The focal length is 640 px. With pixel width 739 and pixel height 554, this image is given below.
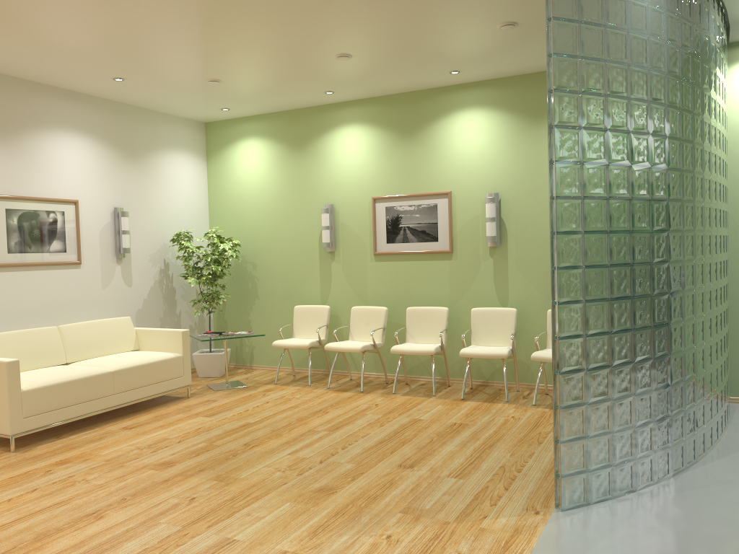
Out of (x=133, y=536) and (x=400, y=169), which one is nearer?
(x=133, y=536)

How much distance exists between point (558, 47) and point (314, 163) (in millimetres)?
4733

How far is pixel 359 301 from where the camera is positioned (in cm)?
780

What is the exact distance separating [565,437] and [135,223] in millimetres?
5789

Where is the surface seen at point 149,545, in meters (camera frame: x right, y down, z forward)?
(-1.17, 1.43, 3.40)

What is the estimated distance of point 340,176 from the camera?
783 cm

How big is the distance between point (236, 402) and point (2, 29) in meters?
3.92

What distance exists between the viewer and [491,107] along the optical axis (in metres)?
6.94

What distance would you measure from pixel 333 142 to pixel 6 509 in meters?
5.28

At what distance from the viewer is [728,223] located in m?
5.62

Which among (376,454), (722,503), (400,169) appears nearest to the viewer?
(722,503)

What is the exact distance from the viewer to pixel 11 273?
20.5 ft

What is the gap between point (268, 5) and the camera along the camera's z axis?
4686 mm

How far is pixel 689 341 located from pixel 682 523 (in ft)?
4.36

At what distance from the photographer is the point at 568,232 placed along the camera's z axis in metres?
3.64

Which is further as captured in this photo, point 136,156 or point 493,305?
point 136,156

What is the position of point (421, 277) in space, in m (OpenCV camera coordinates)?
(0.61, 0.00, 7.41)

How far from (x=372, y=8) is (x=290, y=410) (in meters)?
3.71

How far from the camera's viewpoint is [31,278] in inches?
253

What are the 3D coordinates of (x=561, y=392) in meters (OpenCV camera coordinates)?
(1.10, 0.66, 3.65)

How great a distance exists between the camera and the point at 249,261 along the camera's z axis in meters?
8.52

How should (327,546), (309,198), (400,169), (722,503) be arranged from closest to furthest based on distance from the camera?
(327,546), (722,503), (400,169), (309,198)

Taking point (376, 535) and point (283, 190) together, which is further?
point (283, 190)
